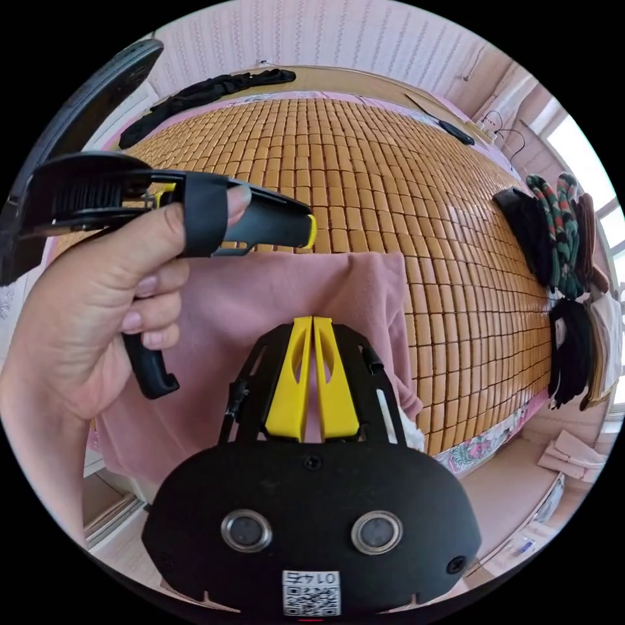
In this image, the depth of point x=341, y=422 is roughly 6.1 cm.
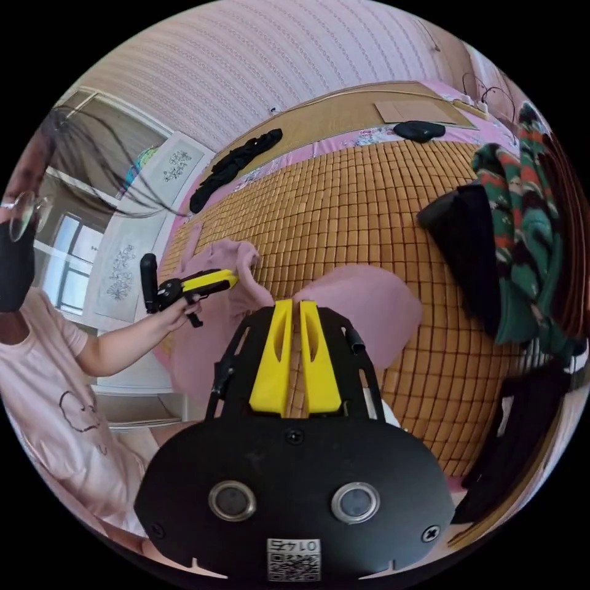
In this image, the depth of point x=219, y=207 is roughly 75.8 cm.
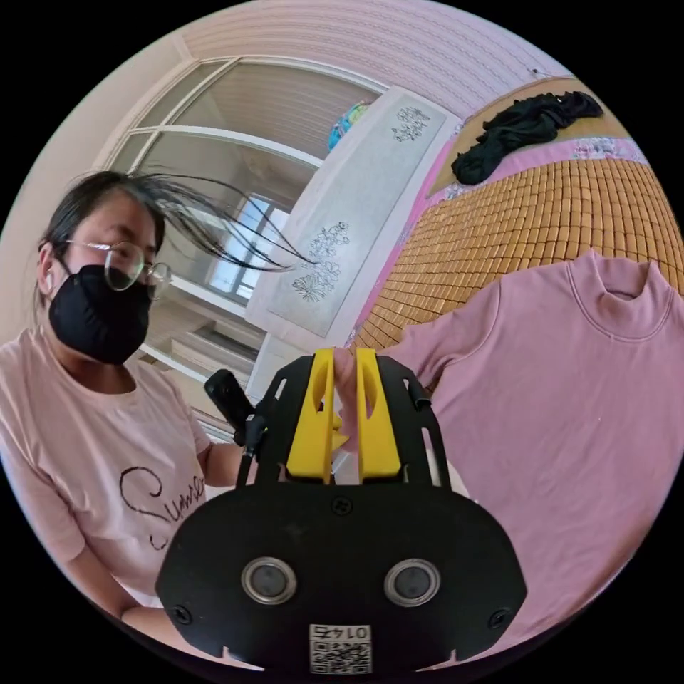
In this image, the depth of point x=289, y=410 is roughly 7.8 cm.
